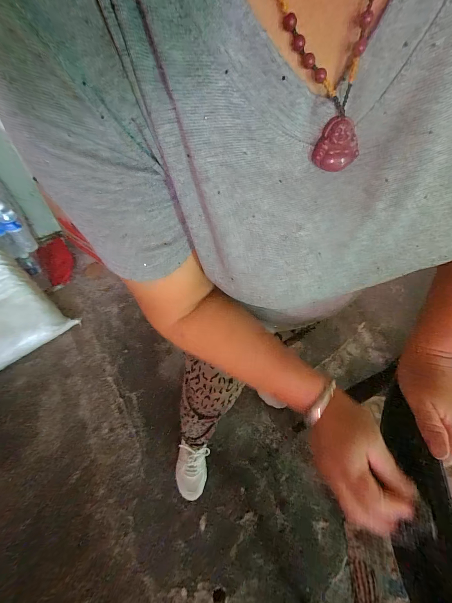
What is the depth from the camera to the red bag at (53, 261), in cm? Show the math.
Edge pixels: (45, 241), (68, 282)
Real span across the view ≈ 25.9 cm
Apparent span = √((68 - 45)² + (282 - 241)²) = 47 px
Focal length ≈ 260 px
Distance = focal length × real span / apparent span = 260 × 25.9 / 47 = 143.3 cm
